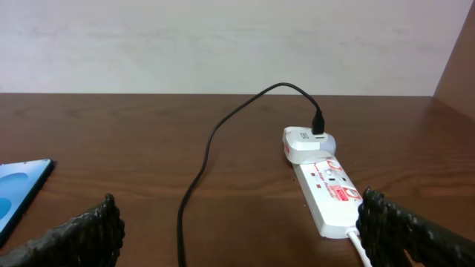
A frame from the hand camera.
how far do I still have to push forward to be even with the phone at (x=24, y=175)
Measure in meters. 0.203 m
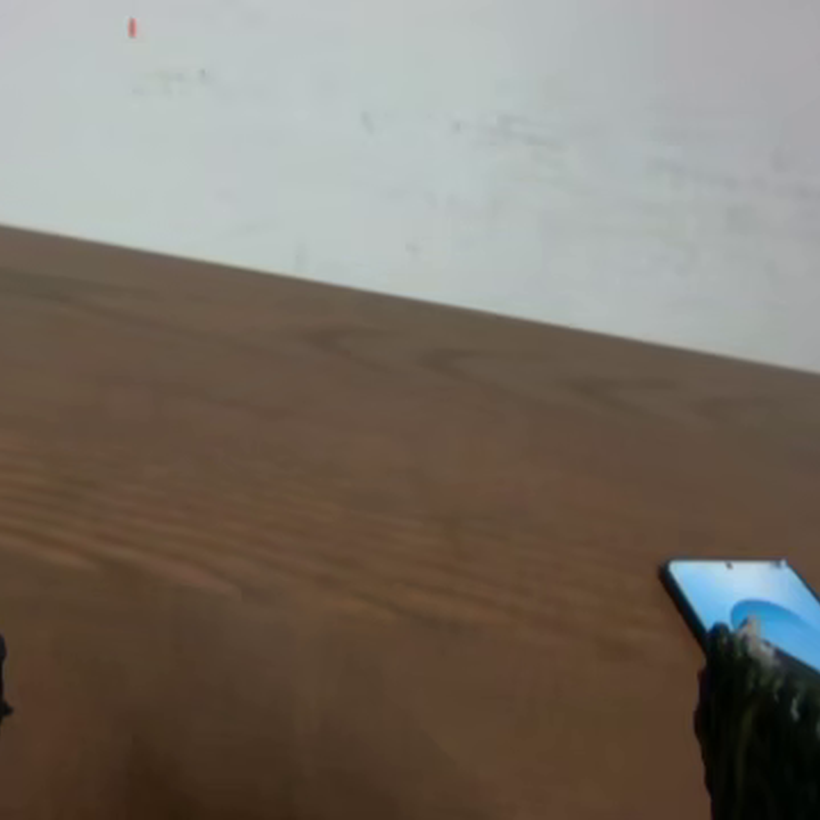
how far do I still have to push forward to be even with the phone at (x=727, y=591)
Measure in meters. 0.212 m
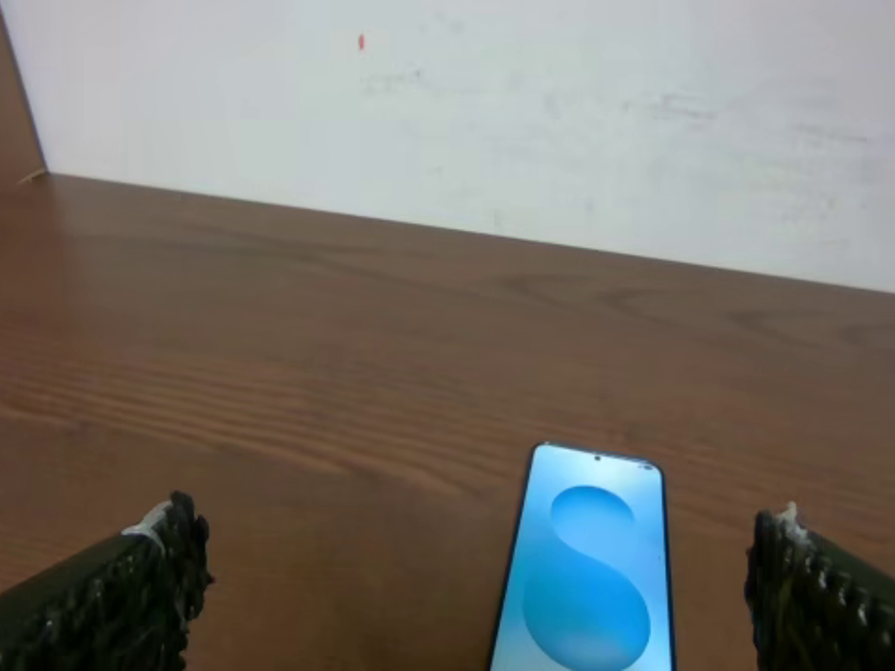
how far do I still have to push forward to be even with the phone at (x=584, y=621)
Measure in meters. 0.108 m
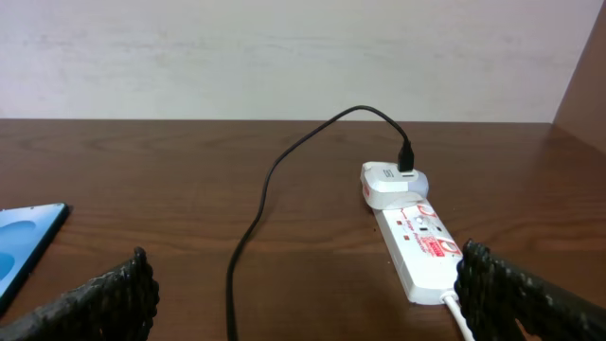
how far do I still have to push forward to be even with the phone at (x=30, y=224)
Measure in meters. 0.203 m
